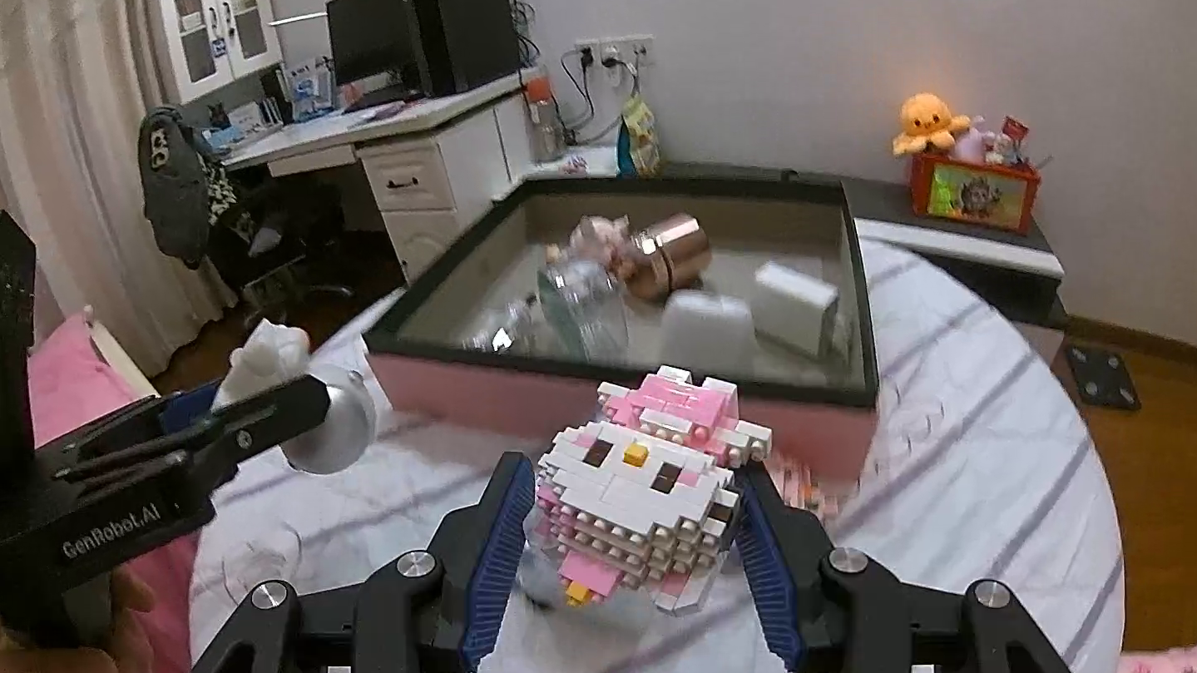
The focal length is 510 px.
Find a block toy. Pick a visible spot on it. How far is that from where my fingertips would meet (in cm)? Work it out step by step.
Where the fingertips would meet: at (631, 479), depth ≈ 12.9 cm
Block toy: at (635, 490), depth ≈ 10.2 cm
Ahead = object depth - fingertip depth = 10.2 - 12.9 = -2.7 cm
Right of the fingertips ≈ 0.1 cm
Down from the fingertips ≈ -0.5 cm
Straight-line distance = sqrt(ahead^2 + right^2 + down^2) = sqrt((-2.7)^2 + 0.1^2 + (-0.5)^2) = 2.7 cm
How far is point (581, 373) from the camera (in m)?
0.24
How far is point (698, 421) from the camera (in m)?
0.12
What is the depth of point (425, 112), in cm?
110.7
